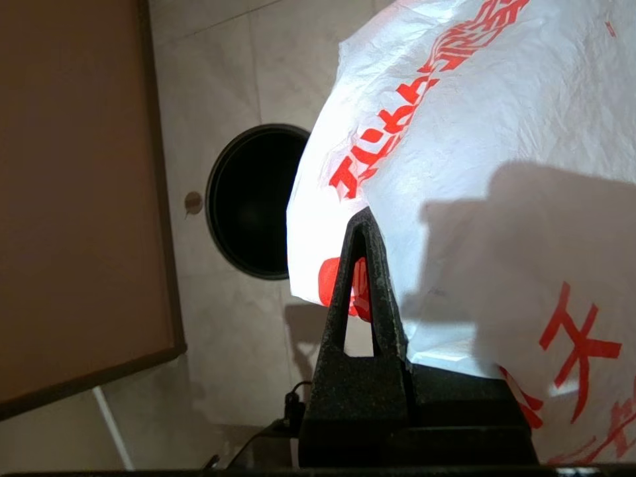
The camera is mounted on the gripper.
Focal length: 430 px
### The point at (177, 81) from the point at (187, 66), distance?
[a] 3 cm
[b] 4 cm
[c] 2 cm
[b] 4 cm

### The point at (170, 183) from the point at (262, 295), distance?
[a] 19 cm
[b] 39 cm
[b] 39 cm

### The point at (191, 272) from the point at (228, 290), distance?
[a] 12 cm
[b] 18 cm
[a] 12 cm

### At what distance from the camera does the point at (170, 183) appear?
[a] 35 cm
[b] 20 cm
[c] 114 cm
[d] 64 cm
[c] 114 cm

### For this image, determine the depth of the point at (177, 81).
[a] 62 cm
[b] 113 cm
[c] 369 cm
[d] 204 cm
[b] 113 cm

